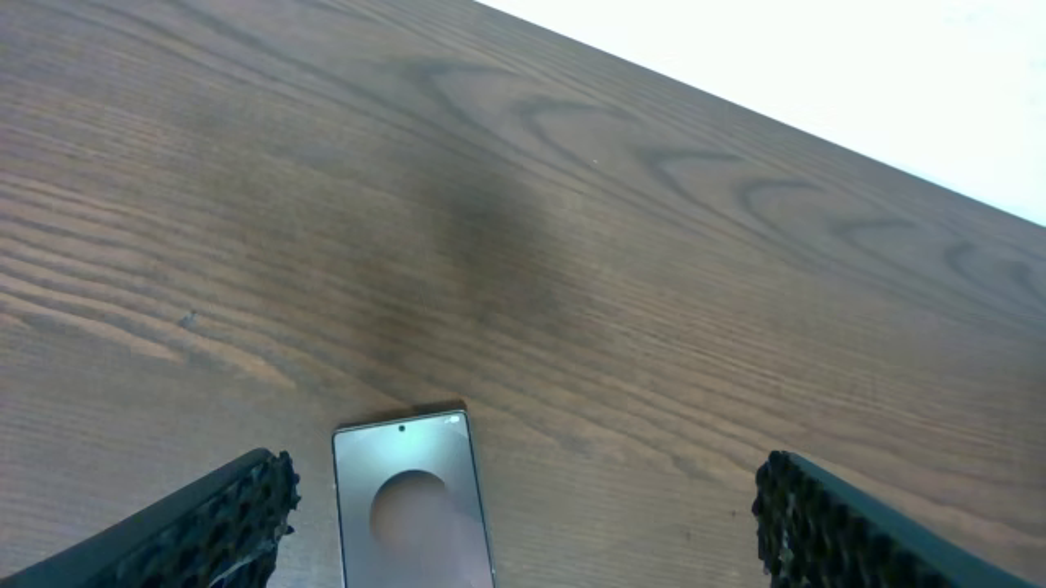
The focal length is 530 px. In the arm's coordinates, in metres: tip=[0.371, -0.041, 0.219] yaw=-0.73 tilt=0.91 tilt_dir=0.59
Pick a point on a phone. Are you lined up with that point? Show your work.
Phone: at (415, 541)
Going straight down, the gripper lands at: (399, 512)
Error right in the image: about 0.011 m
Error up in the image: about -0.015 m
Image right, in the arm's axes = (cos(yaw), sin(yaw)) = (cos(-0.73), sin(-0.73)) = (0.745, -0.667)
Image up, in the arm's axes = (-sin(yaw), cos(yaw)) = (0.667, 0.745)
Move = error right * image right + error up * image up = 0.011 * (0.745, -0.667) + (-0.015) * (0.667, 0.745) = (-0.002, -0.019) m
Goal = tip + move = (0.371, -0.041) + (-0.002, -0.019) = (0.369, -0.060) m
Length of the move = sqrt((-0.002)^2 + (-0.019)^2) = 0.019 m
Lined up (within 0.02 m)? 0.019 < 0.02, so yes
